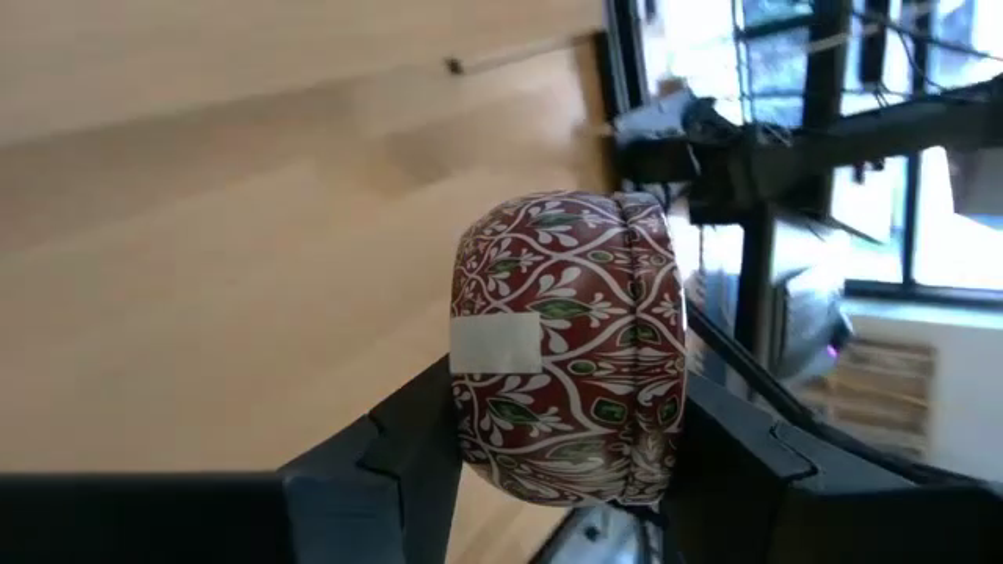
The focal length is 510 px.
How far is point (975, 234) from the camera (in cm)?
275.7
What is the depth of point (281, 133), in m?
0.323
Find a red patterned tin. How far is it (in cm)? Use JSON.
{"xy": [566, 345], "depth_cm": 8.0}
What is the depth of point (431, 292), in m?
0.425
